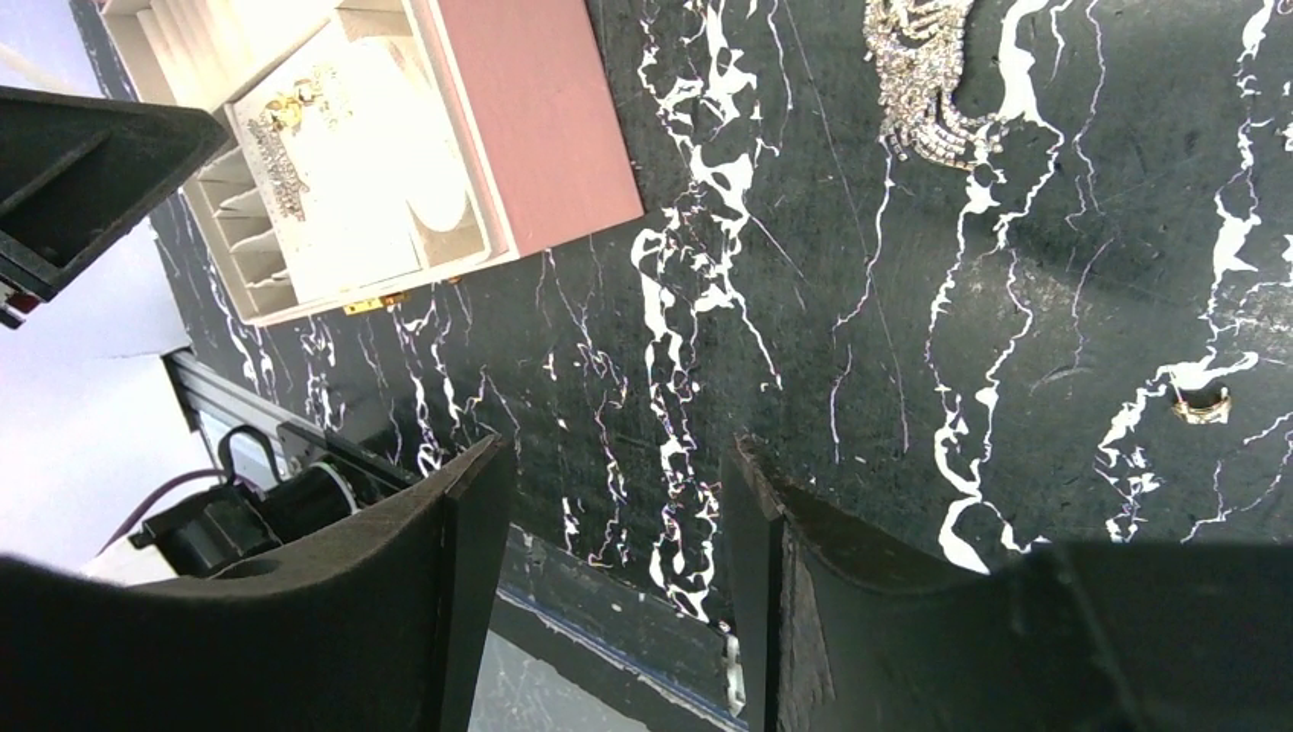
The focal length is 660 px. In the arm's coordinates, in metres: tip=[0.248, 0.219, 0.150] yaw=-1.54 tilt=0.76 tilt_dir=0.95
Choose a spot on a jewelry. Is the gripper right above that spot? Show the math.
Jewelry: pixel (288, 186)
Where the gripper would land: (840, 294)
Gap right in the picture ≈ -0.228 m
Gap up in the picture ≈ 0.028 m
Picture right, in the arm's axes = (cos(yaw), sin(yaw)) = (cos(-1.54), sin(-1.54)) = (0.031, -1.000)
Picture up, in the arm's axes = (-sin(yaw), cos(yaw)) = (1.000, 0.031)
Move = gap right × picture right + gap up × picture up = -0.228 × (0.031, -1.000) + 0.028 × (1.000, 0.031) = (0.021, 0.229) m
Goal = tip + move = (0.248, 0.219) + (0.021, 0.229) = (0.269, 0.448) m
Length of the move = √(0.021² + 0.229²) = 0.230 m
Lined up (within 0.02 m)? 0.230 ≥ 0.02, so no
